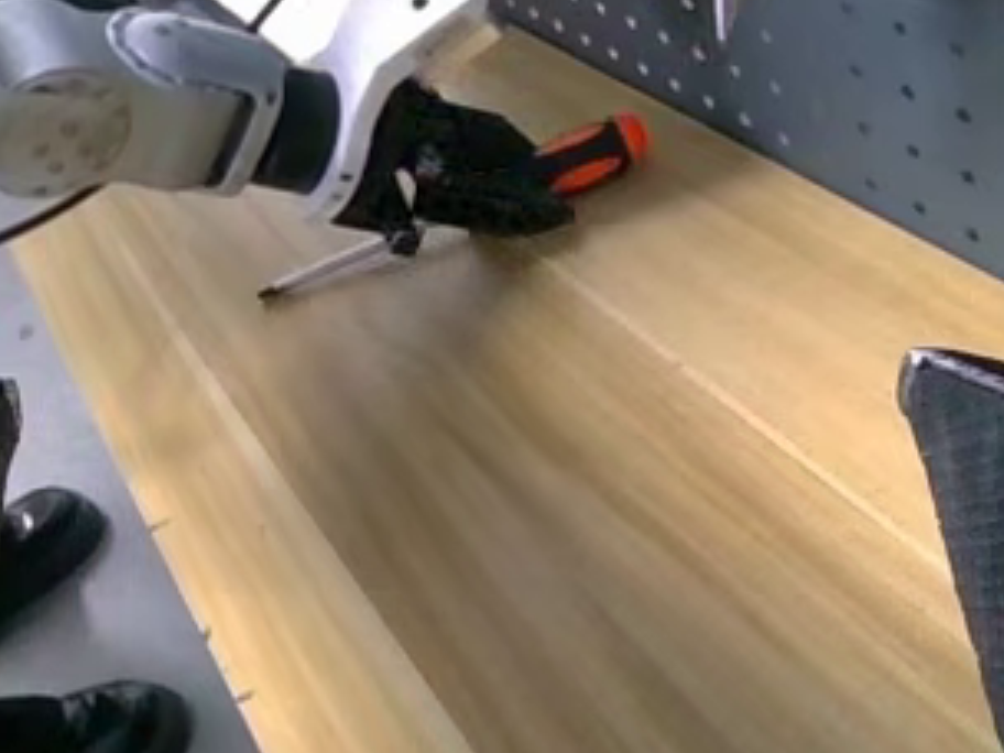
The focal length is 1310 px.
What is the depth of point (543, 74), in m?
0.650
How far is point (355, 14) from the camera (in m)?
0.498
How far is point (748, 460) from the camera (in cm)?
42.0
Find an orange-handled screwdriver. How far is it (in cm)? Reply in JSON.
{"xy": [602, 150], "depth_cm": 55.2}
